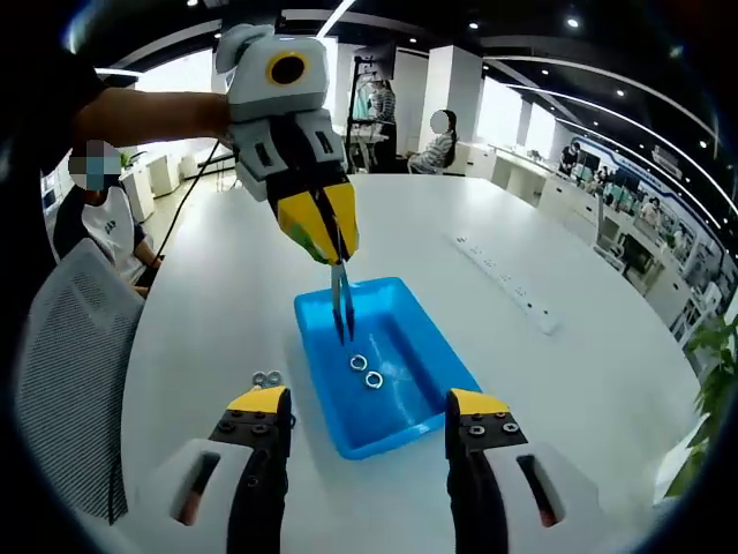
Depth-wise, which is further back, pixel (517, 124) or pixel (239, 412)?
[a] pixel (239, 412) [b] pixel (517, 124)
b
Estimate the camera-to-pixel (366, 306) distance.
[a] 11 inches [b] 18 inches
a
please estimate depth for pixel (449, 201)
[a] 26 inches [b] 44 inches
a
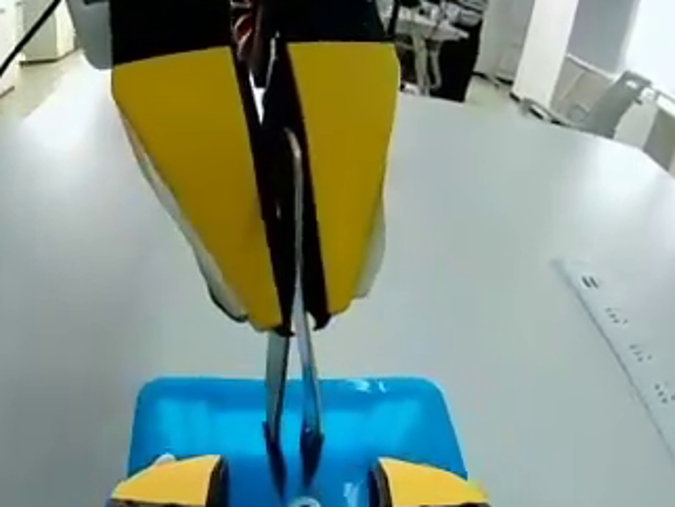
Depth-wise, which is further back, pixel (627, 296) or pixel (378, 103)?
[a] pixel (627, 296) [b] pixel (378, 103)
a
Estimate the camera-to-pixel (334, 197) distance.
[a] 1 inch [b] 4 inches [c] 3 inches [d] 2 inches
c
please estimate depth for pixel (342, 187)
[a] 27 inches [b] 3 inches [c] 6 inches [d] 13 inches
b
